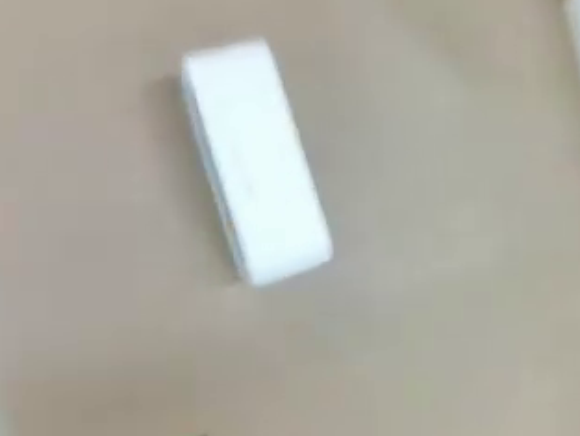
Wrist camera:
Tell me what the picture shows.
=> A white, rounded rectangular object lies at a slant on a beige surface, with a bit of something white at the upper right edge.
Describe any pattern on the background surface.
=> It looks plain, with no distinct pattern.
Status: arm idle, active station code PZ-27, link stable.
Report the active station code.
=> PZ-27
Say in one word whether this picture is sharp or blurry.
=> Blurry
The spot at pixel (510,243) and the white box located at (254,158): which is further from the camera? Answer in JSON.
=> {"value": "spot at pixel (510,243)"}
